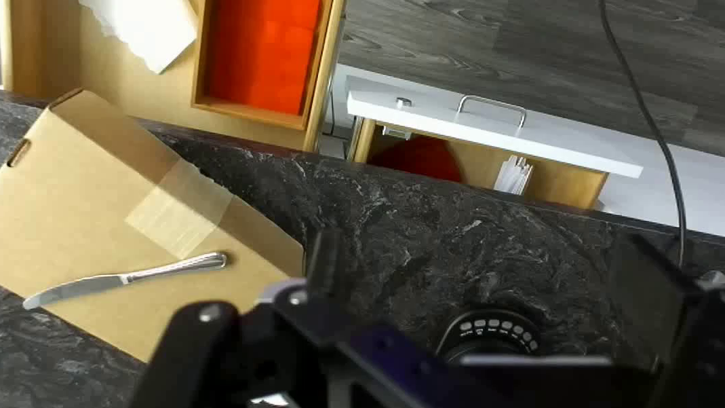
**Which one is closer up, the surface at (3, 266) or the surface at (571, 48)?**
the surface at (3, 266)

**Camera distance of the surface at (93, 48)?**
~68.8cm

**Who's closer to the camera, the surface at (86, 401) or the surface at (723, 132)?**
the surface at (86, 401)

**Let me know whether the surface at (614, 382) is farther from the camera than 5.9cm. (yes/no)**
yes

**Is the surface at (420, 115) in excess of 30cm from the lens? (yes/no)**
yes

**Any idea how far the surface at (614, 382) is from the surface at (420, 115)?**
~59.4cm

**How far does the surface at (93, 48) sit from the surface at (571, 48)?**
~127.0cm

